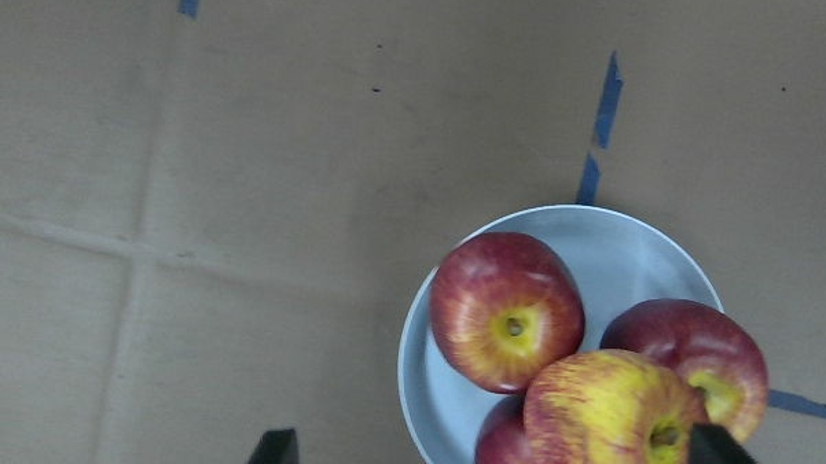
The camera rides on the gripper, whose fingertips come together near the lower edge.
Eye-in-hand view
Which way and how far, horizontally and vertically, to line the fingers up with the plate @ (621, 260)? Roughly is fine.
3 in right; 1 in up
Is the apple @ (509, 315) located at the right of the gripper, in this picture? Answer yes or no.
Yes
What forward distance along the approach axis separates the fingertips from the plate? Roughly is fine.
Around 8 in
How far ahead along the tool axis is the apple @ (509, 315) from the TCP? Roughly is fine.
Around 5 in
